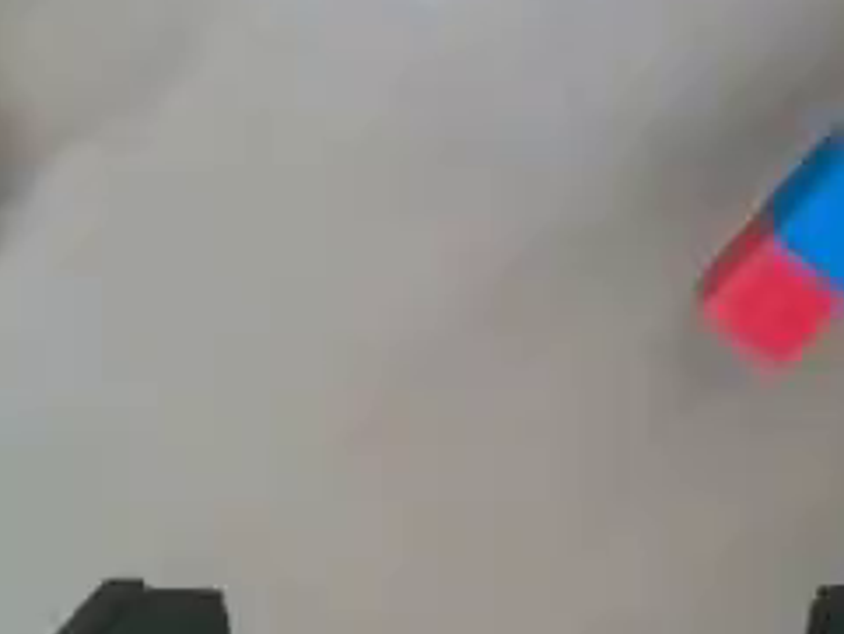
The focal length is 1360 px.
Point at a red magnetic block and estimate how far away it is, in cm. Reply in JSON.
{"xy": [765, 302], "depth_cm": 44.5}
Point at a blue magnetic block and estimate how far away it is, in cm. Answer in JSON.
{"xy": [842, 215], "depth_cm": 43.8}
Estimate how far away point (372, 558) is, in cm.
52.5
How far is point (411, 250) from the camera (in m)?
0.488
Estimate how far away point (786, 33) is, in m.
0.459
